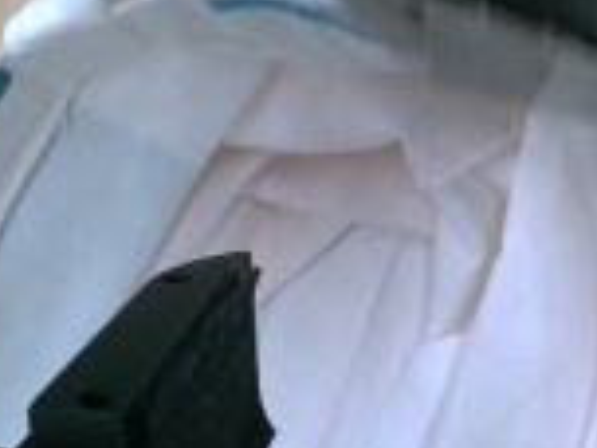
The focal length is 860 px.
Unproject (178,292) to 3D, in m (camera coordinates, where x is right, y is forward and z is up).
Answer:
(-0.013, 0.099, -0.008)

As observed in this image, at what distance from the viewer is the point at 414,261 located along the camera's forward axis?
263mm

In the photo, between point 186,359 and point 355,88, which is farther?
point 355,88

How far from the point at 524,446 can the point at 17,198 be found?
145 mm

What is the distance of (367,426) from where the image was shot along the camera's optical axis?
260 millimetres

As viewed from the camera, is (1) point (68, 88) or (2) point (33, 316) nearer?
(1) point (68, 88)

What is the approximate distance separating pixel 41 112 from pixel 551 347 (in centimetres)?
13.9

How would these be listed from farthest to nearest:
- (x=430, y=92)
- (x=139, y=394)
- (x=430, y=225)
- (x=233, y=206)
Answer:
(x=233, y=206), (x=430, y=225), (x=430, y=92), (x=139, y=394)

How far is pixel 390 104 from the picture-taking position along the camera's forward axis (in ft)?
0.70

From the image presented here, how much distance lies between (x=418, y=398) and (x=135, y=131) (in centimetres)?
10.8

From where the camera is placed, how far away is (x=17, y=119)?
0.21 meters

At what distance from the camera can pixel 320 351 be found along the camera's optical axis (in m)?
0.27

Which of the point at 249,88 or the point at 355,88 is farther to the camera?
the point at 249,88

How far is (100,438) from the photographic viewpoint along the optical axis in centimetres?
7.4

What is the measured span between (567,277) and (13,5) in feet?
0.74

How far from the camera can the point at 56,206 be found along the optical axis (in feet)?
0.77

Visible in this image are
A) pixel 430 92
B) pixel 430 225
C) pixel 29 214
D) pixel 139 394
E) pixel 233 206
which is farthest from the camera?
pixel 233 206

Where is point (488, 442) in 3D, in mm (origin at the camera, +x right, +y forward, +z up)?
(52, 226, -60)

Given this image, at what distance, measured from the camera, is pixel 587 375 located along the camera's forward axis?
8.59 inches

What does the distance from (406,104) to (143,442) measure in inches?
5.90

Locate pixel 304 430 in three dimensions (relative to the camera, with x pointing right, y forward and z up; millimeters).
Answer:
(2, 269, -65)

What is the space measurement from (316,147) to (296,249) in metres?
0.05

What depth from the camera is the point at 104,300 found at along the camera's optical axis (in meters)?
0.25
